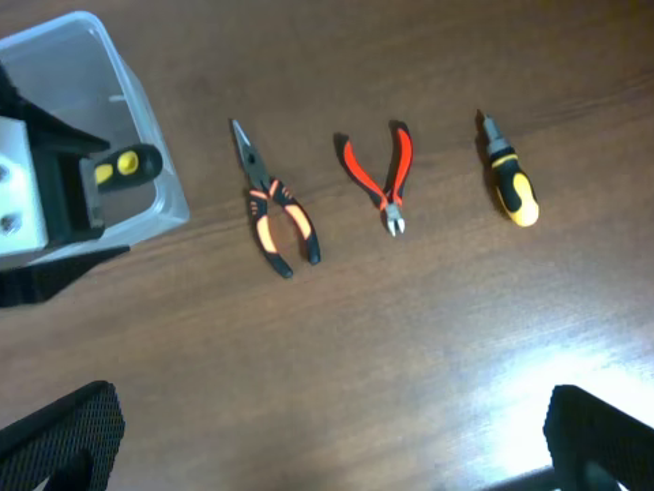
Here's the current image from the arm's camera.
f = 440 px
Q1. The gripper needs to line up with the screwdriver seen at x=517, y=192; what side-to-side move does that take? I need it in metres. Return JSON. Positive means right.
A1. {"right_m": 0.172}

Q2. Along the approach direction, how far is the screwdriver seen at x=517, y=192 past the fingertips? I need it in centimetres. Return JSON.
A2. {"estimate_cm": 32.9}

